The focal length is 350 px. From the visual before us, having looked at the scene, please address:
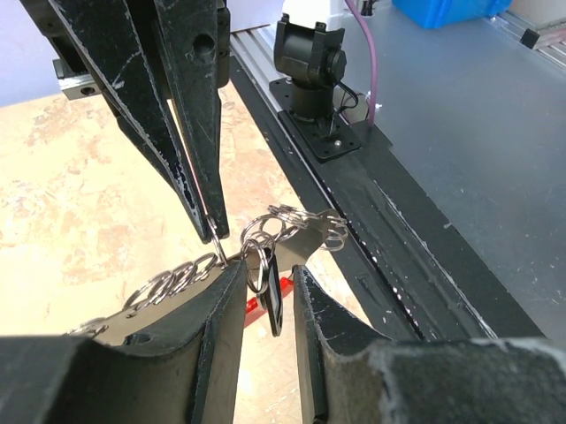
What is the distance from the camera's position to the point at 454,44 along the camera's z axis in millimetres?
656

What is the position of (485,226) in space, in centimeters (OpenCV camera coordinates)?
(23.9, 1.4, 41.6)

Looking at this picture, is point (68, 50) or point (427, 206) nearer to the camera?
point (68, 50)

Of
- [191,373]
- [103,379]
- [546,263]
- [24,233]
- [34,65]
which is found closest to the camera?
[103,379]

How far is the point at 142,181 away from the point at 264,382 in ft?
1.016

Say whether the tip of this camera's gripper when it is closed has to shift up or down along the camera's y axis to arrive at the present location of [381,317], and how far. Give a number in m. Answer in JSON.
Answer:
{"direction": "down", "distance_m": 0.084}

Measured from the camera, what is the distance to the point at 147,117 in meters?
0.123

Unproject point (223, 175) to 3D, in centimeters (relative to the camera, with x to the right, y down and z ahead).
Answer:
(-9.1, -5.5, 47.9)

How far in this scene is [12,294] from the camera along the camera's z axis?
0.379 metres

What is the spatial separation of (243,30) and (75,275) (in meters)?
0.569

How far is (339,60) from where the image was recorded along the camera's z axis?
0.426m

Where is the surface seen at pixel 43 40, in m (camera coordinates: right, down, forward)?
(-0.411, -0.293, 0.572)

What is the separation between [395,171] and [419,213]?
0.236ft

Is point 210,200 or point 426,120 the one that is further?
point 426,120

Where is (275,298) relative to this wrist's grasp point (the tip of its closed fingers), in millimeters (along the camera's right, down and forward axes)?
(2, 15, 15)

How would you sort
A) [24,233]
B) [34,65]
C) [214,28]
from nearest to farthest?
[214,28] < [24,233] < [34,65]

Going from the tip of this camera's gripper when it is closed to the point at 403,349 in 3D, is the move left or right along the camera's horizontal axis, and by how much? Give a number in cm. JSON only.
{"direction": "right", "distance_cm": 1.9}

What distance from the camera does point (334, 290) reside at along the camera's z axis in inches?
14.96

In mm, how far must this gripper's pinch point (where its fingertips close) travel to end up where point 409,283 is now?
276

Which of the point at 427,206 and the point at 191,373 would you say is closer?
the point at 191,373

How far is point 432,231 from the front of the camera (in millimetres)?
412

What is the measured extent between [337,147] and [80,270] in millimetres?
363

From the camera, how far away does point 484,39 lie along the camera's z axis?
0.666m

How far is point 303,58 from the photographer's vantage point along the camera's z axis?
0.422 m

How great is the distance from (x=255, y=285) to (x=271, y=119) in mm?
430

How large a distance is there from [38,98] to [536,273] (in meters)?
0.828

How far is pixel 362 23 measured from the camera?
15.78 inches
